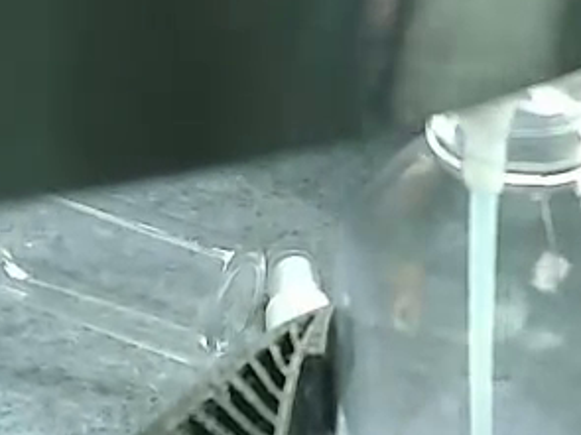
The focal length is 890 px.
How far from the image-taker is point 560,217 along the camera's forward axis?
3.73 inches

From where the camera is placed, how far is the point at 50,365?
296 mm

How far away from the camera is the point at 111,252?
13.58 inches

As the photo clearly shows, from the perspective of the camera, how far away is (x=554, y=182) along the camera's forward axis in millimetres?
95

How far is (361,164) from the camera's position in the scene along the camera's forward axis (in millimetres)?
410

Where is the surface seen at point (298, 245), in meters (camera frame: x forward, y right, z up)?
(0.357, 0.003, -0.011)

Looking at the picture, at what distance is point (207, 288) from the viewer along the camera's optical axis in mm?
331

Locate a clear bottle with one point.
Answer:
(505,335)

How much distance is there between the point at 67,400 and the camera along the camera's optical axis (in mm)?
285

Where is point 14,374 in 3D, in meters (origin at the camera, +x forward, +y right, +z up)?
(0.293, -0.082, -0.047)

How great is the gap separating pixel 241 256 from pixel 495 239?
0.26 m

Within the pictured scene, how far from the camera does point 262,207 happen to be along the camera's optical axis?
377 millimetres
